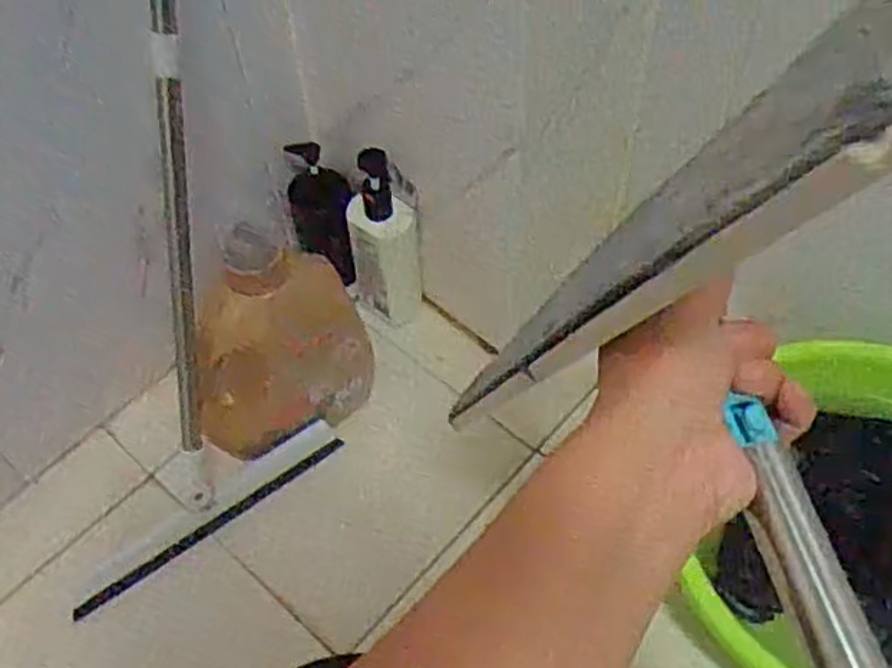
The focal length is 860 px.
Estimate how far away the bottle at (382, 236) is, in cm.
93.7
